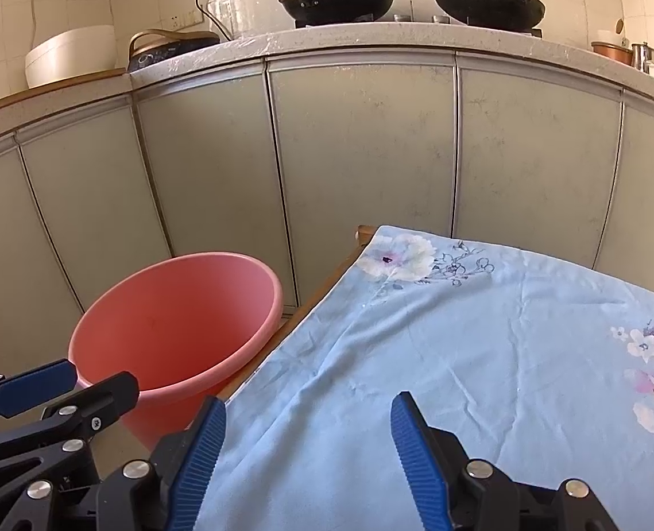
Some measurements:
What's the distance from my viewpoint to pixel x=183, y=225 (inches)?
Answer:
37.0 inches
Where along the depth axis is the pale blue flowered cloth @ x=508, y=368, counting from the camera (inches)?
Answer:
9.4 inches
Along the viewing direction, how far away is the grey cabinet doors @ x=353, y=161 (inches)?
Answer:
29.7 inches
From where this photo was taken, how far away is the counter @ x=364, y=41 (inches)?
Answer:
23.6 inches
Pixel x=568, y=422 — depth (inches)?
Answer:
7.4 inches
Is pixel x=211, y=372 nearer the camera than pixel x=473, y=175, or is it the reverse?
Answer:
Pixel x=211, y=372
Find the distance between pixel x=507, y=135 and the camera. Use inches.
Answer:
25.1 inches
